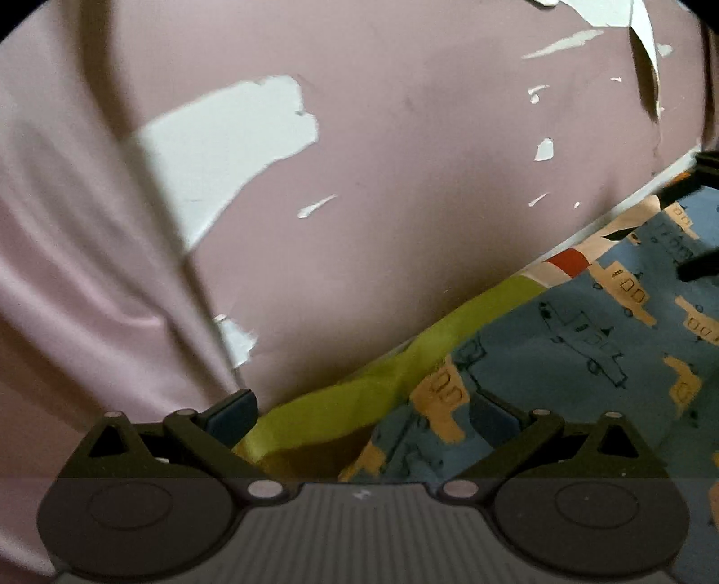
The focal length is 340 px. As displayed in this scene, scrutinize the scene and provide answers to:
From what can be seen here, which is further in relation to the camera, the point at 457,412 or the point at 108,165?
the point at 457,412

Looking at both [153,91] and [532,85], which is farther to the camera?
[532,85]

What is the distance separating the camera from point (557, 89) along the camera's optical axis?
0.779 ft

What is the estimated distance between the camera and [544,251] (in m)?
0.344

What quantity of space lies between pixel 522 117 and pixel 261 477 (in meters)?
0.330

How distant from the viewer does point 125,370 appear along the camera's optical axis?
187 mm

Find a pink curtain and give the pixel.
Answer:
(68, 270)

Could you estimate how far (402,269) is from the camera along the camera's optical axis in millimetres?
295

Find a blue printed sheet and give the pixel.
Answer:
[584,324]

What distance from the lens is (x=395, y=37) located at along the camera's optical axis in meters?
0.181

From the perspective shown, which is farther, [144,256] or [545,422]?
[144,256]

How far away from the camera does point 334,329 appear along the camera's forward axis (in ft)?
0.999

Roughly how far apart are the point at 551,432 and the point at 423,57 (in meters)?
0.252

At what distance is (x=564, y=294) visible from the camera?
23.5cm

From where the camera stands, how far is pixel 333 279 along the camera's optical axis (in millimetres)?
278

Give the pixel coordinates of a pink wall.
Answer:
(405,157)

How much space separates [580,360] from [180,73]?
12.78 inches

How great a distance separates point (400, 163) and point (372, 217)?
48 mm

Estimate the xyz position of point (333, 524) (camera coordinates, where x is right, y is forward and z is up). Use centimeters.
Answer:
(-0.5, 4.9, -3.6)

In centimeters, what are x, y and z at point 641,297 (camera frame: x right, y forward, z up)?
(24.0, 21.6, 1.3)
